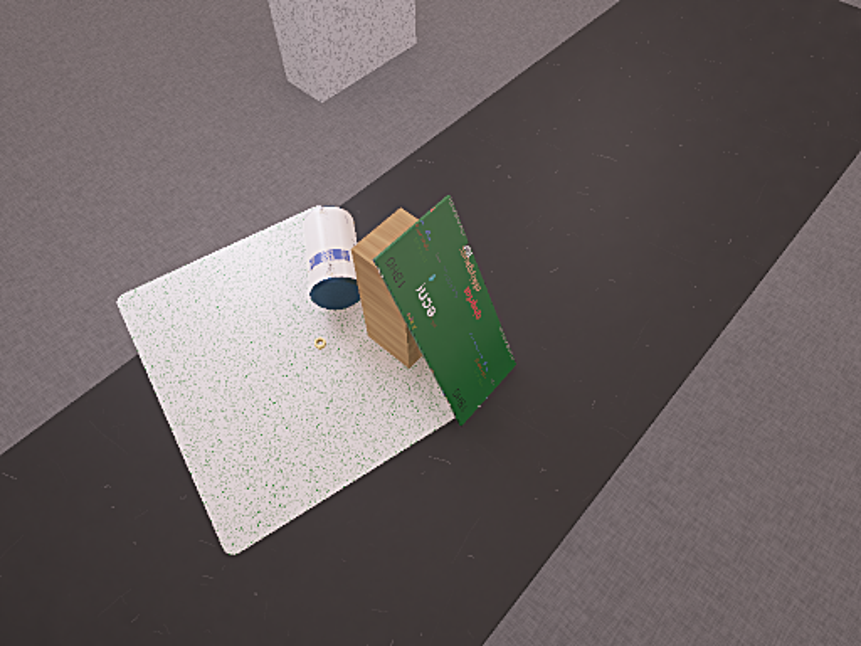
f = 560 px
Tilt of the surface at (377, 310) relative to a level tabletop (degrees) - 90 deg
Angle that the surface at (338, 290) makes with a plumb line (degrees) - 1 deg
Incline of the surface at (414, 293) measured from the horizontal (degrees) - 62 deg
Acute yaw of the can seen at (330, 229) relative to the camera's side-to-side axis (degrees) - 79 deg
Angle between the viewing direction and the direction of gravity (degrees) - 32 deg
